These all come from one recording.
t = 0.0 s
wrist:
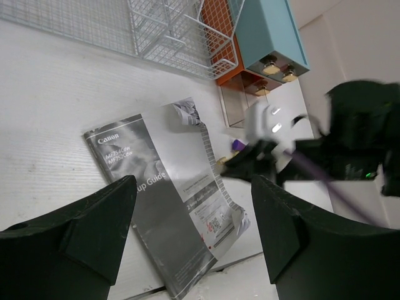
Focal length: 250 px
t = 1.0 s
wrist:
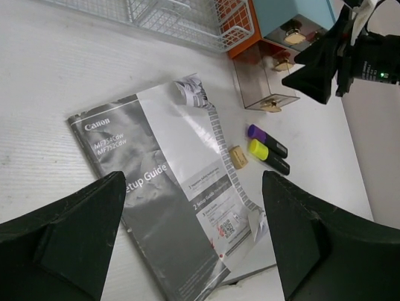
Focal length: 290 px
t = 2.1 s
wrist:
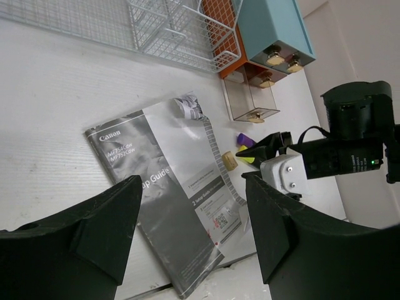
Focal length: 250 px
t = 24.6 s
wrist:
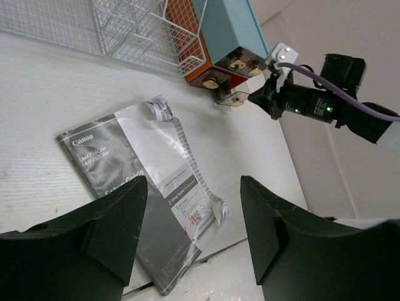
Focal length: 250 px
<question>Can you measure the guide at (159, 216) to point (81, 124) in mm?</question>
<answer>approximately 172 mm</answer>
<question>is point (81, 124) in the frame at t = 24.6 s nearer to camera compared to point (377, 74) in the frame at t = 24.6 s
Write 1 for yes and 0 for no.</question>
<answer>1</answer>
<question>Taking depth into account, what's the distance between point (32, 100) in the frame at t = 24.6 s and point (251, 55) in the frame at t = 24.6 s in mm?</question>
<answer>approximately 408 mm</answer>
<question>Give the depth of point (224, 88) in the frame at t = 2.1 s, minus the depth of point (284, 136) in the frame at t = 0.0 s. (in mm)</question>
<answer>293 mm</answer>
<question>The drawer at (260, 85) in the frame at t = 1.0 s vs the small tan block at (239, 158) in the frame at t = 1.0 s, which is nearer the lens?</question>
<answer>the small tan block</answer>
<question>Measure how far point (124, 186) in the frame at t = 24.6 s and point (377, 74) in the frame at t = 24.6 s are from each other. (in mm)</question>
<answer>approximately 867 mm</answer>
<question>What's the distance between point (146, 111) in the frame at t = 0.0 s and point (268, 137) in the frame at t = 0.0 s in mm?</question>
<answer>approximately 228 mm</answer>
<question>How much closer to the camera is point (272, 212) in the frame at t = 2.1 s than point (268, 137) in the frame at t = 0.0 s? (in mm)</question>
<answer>145 mm</answer>
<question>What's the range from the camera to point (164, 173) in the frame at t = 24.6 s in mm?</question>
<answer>approximately 399 mm</answer>
